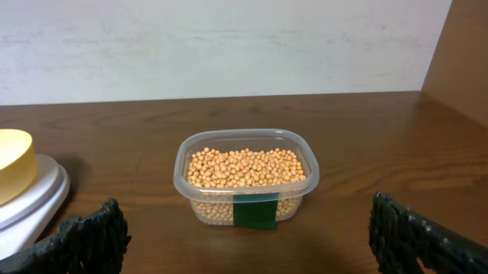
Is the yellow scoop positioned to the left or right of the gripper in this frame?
Left.
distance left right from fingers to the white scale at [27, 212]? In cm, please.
23.6 centimetres left.
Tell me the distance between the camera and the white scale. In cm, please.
26.9 centimetres.
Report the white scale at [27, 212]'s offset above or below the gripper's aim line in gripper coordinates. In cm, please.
11.8 centimetres down.
